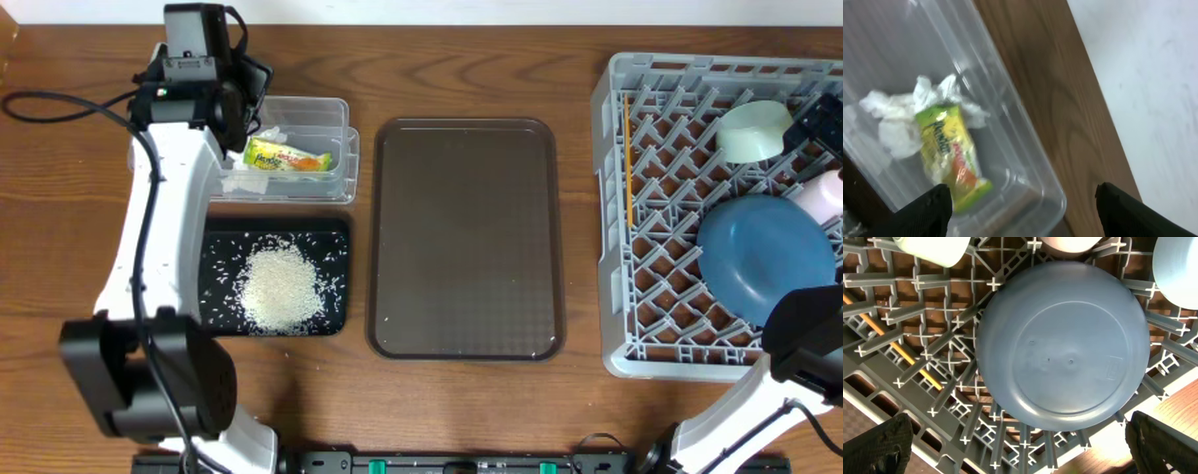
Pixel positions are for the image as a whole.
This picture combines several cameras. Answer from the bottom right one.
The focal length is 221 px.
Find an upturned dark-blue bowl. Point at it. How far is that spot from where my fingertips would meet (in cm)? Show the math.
Where the fingertips would meet: at (1015, 431), depth: about 9.5 cm
Upturned dark-blue bowl: at (1062, 345), depth: about 21.3 cm
Forward = object depth - fingertip depth = 21.3 - 9.5 = 11.8 cm
Right of the fingertips: about 4.5 cm
Down from the fingertips: about -4.0 cm
Total distance = sqrt(forward^2 + right^2 + down^2) = sqrt(11.8^2 + 4.5^2 + (-4.0)^2) = 13.2 cm
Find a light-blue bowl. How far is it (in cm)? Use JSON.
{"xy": [1194, 263], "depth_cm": 19.4}
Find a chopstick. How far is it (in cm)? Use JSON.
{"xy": [900, 349], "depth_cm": 31.6}
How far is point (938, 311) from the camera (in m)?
0.311
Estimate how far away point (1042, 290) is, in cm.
20.5
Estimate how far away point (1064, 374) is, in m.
0.223
